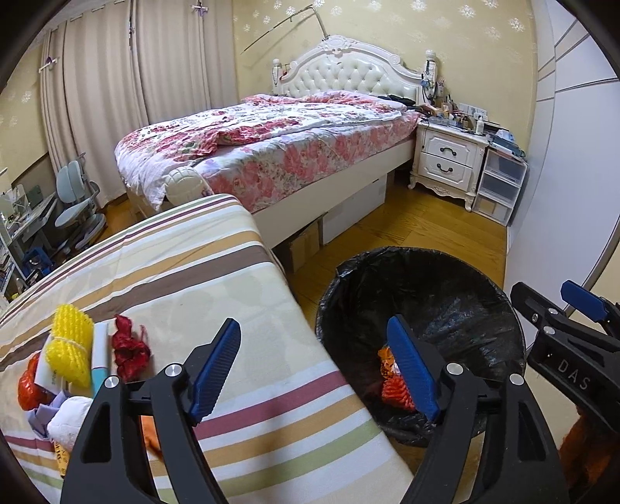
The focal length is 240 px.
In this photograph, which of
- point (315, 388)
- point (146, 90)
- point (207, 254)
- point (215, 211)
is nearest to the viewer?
point (315, 388)

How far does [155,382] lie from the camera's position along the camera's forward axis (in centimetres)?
6.1

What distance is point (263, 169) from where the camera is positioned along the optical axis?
0.656 m

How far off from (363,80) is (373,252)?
84.59 inches

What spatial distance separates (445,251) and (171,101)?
3.004m

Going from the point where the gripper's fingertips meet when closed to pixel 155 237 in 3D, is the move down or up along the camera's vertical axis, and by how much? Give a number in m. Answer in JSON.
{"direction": "up", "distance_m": 0.066}

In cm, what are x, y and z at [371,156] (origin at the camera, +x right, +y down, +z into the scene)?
(29.9, -53.2, 111.0)

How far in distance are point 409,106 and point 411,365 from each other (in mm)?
1890

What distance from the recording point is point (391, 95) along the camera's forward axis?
1.497 metres

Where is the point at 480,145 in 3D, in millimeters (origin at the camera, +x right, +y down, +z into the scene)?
(1101, -760, 1142)

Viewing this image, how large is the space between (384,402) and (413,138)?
1.713m

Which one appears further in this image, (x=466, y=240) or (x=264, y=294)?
(x=466, y=240)

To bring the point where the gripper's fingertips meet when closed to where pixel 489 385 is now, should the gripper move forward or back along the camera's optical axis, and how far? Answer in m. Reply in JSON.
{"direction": "back", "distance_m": 0.065}

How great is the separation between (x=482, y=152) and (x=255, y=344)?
172.2 centimetres

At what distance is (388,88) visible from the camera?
158.5cm

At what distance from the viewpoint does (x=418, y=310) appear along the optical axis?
13.95 inches

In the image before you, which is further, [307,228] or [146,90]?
[146,90]

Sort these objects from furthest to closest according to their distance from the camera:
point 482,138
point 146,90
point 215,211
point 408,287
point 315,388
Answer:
point 146,90
point 482,138
point 408,287
point 215,211
point 315,388

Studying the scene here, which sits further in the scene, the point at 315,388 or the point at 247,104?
the point at 247,104

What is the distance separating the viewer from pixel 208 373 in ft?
0.240

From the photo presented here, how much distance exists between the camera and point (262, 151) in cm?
63.1

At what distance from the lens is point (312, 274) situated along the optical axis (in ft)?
3.550

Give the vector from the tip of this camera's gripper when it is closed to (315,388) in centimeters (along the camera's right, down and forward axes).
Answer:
(0.1, 4.6, 0.4)

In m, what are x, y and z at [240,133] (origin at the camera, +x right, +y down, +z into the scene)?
(-0.231, -0.405, 0.652)

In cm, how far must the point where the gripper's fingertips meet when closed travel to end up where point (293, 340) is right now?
4.0

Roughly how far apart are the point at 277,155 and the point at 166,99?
2.425m

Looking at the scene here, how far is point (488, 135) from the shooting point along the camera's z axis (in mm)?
1145
